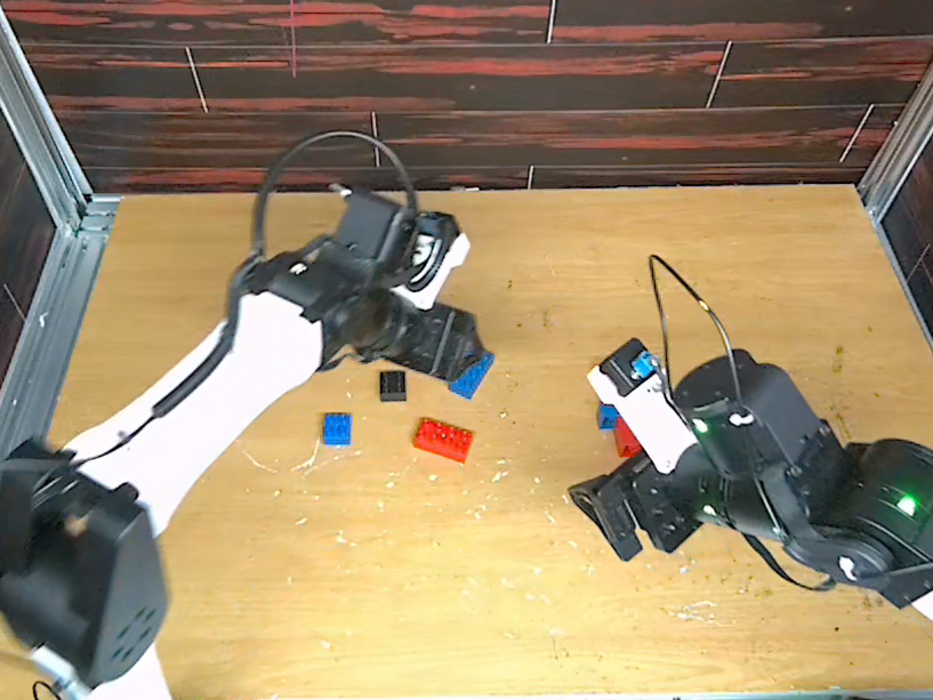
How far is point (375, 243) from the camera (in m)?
0.661
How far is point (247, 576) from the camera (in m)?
0.899
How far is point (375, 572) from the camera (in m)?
0.893
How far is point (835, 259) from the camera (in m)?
1.184
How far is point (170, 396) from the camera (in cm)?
50.8
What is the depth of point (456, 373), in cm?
75.8
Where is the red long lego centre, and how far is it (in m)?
(434, 436), 0.967 m
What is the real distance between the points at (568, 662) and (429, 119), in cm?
69.0
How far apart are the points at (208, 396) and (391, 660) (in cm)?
45.0
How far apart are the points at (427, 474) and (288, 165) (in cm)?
40.9
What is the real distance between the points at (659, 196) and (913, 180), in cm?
34.3
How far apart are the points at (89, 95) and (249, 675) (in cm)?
74.6
